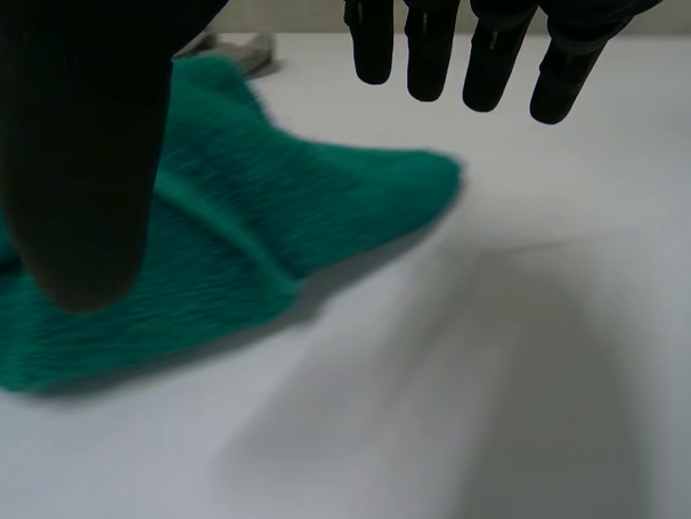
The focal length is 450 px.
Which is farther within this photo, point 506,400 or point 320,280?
point 320,280

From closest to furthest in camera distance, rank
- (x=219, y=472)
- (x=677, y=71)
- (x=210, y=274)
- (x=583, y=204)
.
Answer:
(x=219, y=472) < (x=210, y=274) < (x=583, y=204) < (x=677, y=71)

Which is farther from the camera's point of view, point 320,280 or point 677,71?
point 677,71

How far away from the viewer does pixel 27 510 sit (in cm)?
14.8

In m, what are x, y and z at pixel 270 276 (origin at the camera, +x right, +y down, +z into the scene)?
(-0.034, 0.008, 0.202)

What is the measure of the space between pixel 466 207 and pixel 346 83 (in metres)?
0.29

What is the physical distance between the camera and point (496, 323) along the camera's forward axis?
0.19m

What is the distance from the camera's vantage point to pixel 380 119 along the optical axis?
0.40 metres

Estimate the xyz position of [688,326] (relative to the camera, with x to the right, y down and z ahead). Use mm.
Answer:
(138, 27, 180)

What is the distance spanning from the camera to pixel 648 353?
17.2 centimetres

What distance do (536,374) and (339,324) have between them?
0.08m

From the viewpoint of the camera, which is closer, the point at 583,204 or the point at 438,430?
the point at 438,430

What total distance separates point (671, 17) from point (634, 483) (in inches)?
24.26

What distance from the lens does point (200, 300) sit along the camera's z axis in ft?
0.63

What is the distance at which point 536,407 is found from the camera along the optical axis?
15.8 cm

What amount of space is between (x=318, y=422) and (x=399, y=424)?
2.9 centimetres

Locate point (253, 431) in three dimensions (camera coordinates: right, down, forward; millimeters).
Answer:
(-33, 62, 162)

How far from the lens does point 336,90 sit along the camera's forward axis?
0.48 metres

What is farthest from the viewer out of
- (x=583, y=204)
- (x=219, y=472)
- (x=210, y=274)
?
(x=583, y=204)

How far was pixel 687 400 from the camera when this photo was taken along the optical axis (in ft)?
0.51

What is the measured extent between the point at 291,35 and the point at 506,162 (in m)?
0.63

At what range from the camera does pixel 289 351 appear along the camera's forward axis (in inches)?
7.51

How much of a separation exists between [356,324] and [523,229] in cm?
11.2
